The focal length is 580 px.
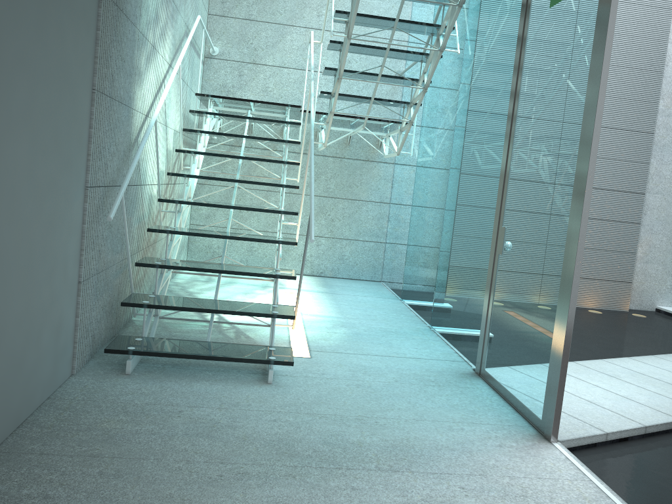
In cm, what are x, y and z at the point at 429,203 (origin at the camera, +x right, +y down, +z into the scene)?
(71, -21, 443)

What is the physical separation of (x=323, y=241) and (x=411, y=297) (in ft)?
4.72

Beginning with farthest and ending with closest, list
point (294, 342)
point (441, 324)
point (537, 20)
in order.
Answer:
point (441, 324), point (294, 342), point (537, 20)

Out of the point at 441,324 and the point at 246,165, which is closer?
the point at 441,324

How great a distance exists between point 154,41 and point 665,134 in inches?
210

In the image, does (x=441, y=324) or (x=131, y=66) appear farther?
(x=441, y=324)

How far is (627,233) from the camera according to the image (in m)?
6.02

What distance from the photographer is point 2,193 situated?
66.4 inches

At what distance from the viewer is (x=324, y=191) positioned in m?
5.82

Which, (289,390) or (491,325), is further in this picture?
(491,325)

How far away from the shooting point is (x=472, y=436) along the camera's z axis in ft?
7.50

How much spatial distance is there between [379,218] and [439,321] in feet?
7.02

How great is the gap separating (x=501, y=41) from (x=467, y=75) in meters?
0.54

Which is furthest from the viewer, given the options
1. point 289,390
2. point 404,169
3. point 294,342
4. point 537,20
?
point 404,169

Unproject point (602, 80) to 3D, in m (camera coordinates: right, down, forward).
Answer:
(1.01, -0.57, 2.20)

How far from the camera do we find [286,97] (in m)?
5.69

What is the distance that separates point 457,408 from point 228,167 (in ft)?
12.4

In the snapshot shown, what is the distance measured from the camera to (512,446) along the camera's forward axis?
7.34 ft

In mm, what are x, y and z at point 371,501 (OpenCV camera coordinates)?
(107, 803, 1735)

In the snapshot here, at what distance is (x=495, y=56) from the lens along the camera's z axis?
334 cm

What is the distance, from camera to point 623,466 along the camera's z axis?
90.4 inches

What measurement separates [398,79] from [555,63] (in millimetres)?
1978

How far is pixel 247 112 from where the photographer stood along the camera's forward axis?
4.79 m
